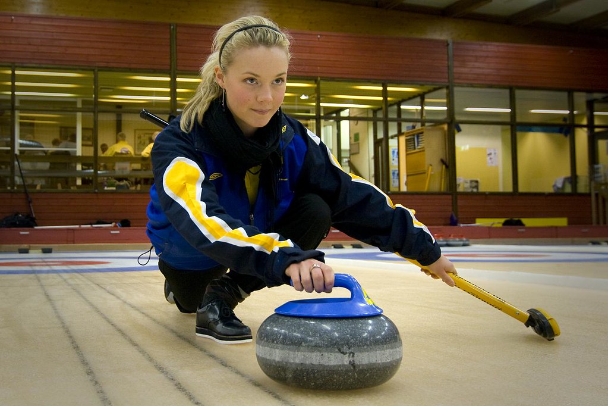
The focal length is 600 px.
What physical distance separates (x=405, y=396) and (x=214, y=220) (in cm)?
49

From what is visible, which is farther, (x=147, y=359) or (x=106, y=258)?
(x=106, y=258)

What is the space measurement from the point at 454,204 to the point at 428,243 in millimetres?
11022

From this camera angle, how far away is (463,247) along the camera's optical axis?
806 centimetres

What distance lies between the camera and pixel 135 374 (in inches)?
45.5

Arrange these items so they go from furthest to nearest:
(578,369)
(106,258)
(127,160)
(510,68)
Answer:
1. (510,68)
2. (127,160)
3. (106,258)
4. (578,369)

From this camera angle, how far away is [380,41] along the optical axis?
12.0 m

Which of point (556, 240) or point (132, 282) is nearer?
point (132, 282)

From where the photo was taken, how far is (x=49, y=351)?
1.40 m

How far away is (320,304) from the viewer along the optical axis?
1027 mm

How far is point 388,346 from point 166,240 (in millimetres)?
931

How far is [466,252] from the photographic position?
6.41 m

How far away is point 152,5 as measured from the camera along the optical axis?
11.5 m

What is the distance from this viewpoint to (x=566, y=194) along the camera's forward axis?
512 inches

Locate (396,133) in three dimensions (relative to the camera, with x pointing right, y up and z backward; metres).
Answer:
(1.97, 1.47, -12.63)

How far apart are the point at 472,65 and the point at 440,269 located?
11.9 m

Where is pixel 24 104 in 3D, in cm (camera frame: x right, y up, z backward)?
(-483, 170, -1027)

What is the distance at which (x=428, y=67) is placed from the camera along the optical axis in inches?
480

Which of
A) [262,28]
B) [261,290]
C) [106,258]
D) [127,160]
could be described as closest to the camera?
[262,28]

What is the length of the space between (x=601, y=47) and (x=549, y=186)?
4.41 metres

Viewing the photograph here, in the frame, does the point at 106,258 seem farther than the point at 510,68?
No

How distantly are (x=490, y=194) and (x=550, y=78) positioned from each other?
299 centimetres

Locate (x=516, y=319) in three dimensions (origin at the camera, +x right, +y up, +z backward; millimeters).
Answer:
(637, -351, -1788)
